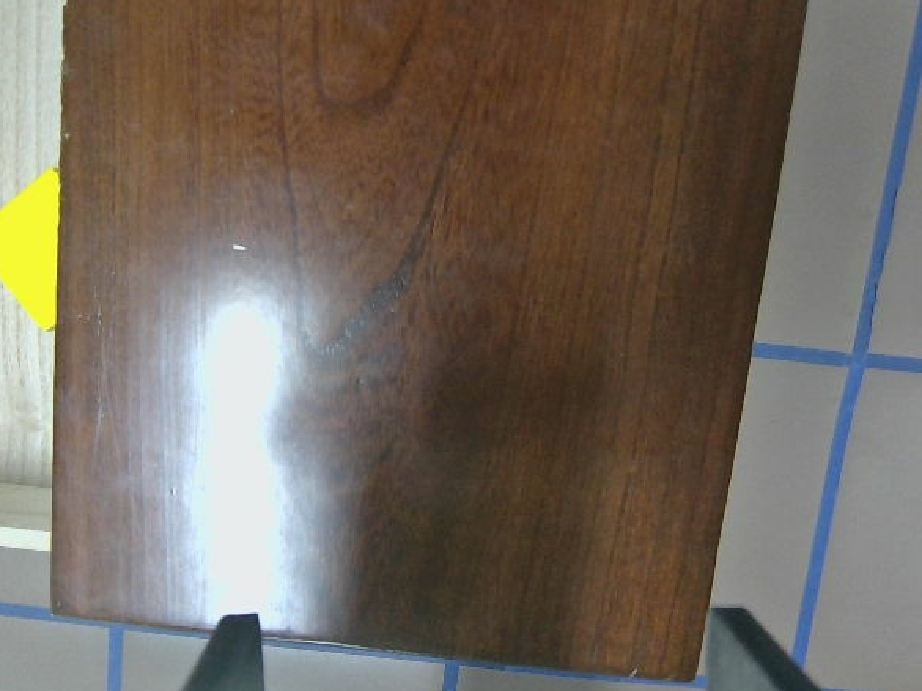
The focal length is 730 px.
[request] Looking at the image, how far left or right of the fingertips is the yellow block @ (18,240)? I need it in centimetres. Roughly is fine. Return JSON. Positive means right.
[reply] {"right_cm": -18}
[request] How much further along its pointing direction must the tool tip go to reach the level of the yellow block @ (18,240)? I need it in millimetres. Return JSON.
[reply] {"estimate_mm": 155}
